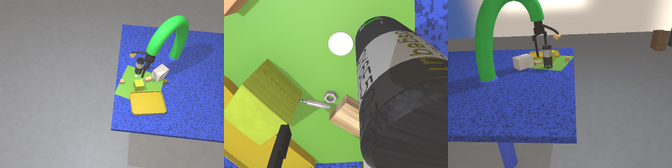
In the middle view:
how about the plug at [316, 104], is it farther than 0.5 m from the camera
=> no
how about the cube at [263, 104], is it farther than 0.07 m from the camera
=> yes
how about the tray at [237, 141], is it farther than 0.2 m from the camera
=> yes
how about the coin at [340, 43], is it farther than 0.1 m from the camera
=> yes
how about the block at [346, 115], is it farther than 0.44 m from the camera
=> no
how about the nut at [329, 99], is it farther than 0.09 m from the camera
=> yes
